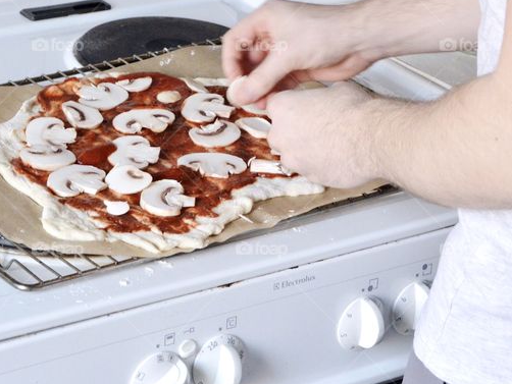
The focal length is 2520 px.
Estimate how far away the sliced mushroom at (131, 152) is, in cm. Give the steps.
Edge pixels: (110, 154), (159, 158)
Actual size ≈ 4.6 cm
Size in the image = √((159 - 110)² + (158 - 154)²) = 49 px
Depth = focal length · actual size / size in the image = 2520 · 4.6 / 49 = 236.6 cm
